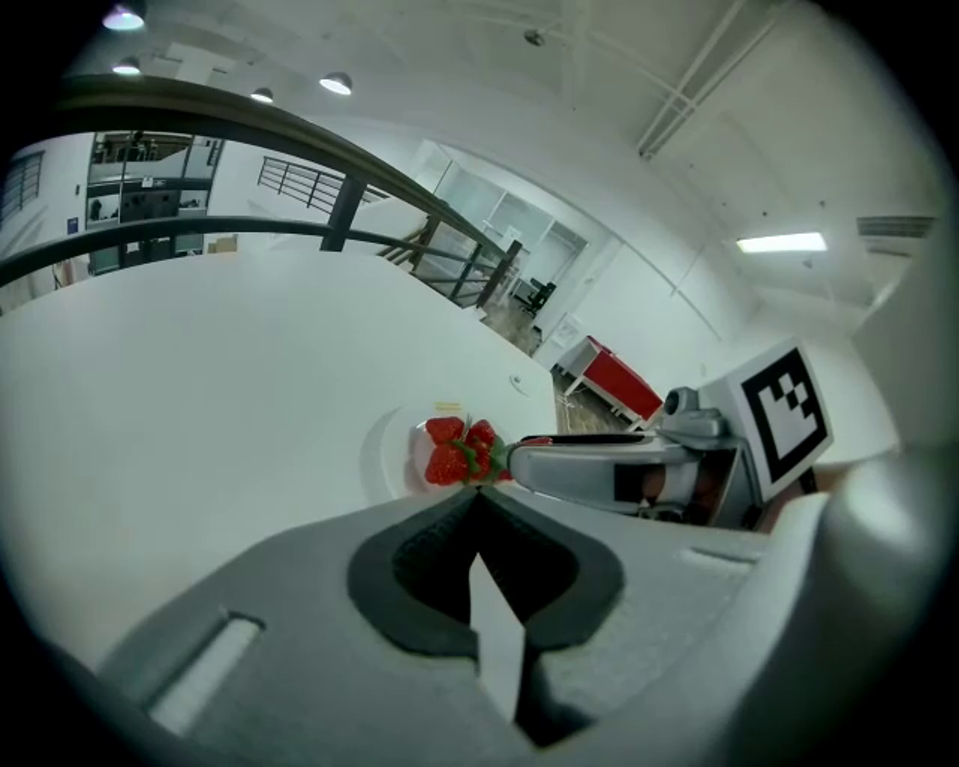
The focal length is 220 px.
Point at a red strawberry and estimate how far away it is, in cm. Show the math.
Location: (447, 468)
Endpoints: (427, 464), (468, 464)
Apparent span = 468 − 427 = 41 px
Real span ≈ 3.2 cm
Distance = focal length × real span / apparent span = 220 × 3.2 / 41 = 17.2 cm
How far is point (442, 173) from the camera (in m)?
3.763
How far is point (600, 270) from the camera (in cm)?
296.8
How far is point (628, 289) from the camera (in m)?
2.806
